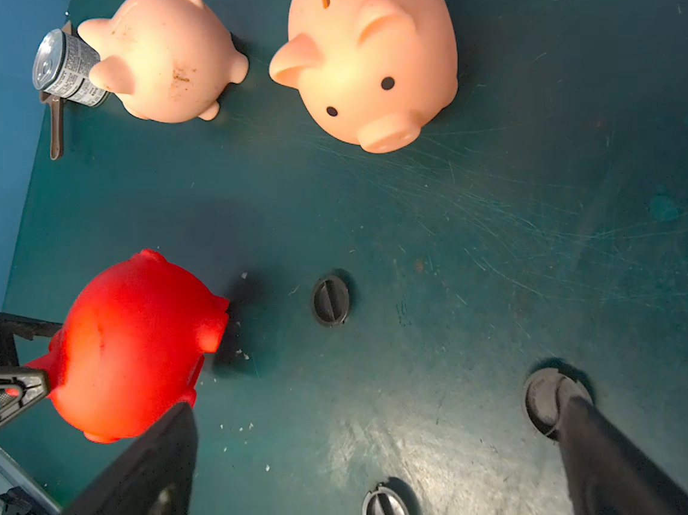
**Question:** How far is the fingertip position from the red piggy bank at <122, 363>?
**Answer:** Around 0.240 metres to the red piggy bank at <122, 363>.

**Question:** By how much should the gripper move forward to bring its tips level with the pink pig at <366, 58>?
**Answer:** 0.158 metres or so.

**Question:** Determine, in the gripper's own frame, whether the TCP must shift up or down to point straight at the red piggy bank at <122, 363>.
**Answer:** To aim directly at the red piggy bank at <122, 363>, the end effector must shift, in its own frame, down.

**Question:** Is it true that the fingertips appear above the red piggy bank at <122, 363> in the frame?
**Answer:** Nope.

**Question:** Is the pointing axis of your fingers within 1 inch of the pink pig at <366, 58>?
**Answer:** nope

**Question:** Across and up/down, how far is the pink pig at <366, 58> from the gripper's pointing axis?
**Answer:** To line the gripper up with the pink pig at <366, 58> in its own frame, it should move 0.002 metres to the left and 0.057 metres up.

